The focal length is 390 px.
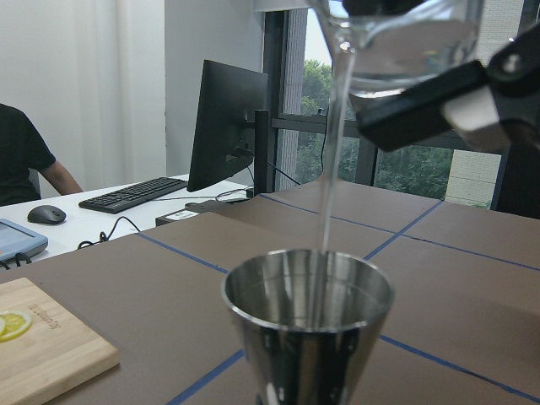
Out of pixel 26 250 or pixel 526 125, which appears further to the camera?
pixel 26 250

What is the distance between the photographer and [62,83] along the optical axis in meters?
2.481

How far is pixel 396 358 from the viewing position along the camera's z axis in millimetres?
458

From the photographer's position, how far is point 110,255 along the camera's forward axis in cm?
67.6

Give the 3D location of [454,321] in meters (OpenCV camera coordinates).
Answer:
(0.253, 0.161, 0.540)

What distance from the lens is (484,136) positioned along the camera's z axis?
11.0 cm

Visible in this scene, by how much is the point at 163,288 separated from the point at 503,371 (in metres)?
0.450

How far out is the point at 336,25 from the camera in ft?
0.397

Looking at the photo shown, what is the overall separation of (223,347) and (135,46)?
7.545 feet

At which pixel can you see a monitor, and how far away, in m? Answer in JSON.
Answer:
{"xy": [229, 126], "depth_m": 1.094}

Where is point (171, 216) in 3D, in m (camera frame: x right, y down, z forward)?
(-0.254, 0.030, 1.010)

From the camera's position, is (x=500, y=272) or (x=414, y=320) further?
(x=500, y=272)

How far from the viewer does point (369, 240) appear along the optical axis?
82.2 cm

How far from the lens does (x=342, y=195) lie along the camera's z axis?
46.24 inches

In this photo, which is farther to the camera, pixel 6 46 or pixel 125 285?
pixel 6 46

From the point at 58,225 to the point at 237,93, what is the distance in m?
0.614

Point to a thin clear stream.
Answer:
[333,152]

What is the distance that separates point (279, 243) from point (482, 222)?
1.836 ft

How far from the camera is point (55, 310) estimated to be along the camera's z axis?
479 mm
